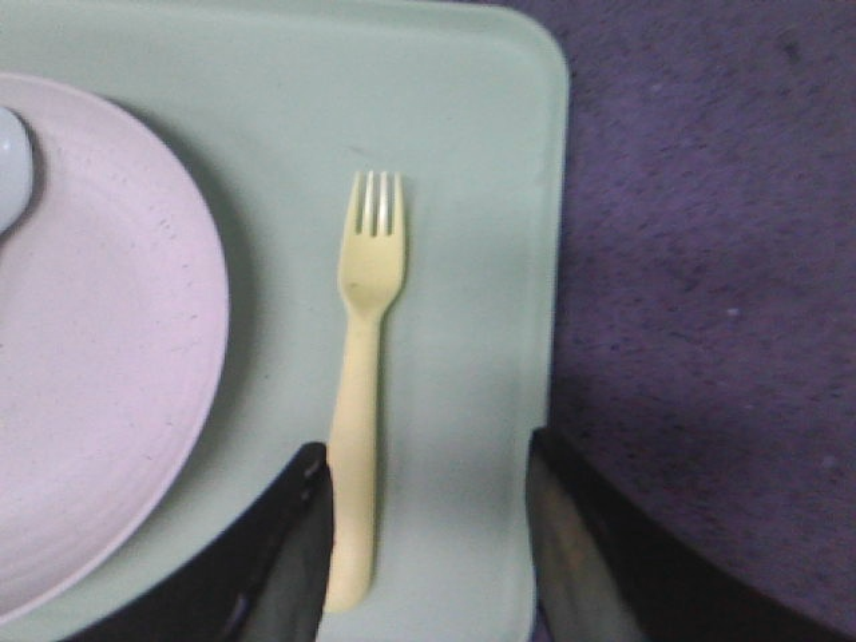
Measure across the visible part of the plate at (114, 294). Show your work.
Actual size: about 15.5 cm
Opposite edges: (114, 106), (114, 550)
Apparent size = 550 - 106 = 444 px
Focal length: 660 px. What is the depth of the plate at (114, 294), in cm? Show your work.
Distance = focal length * actual size / apparent size = 660 * 15.5 / 444 = 23.0 cm
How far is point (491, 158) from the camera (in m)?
0.273
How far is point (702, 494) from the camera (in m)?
0.243
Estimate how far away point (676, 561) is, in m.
0.074
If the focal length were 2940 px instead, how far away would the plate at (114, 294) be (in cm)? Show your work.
Distance = focal length * actual size / apparent size = 2940 * 15.5 / 444 = 102.6 cm
